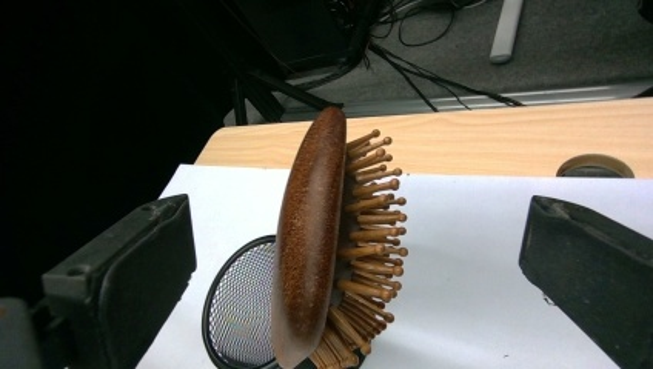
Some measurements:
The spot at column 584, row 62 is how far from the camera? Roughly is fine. 41 inches.
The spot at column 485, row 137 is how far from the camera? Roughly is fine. 13 inches.
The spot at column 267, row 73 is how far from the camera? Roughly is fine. 59 inches.
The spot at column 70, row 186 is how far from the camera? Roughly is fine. 42 inches.
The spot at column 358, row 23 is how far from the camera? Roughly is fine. 62 inches.
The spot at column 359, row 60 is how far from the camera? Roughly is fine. 62 inches.
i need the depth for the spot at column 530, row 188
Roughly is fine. 10 inches.
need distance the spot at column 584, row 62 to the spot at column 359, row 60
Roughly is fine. 34 inches.
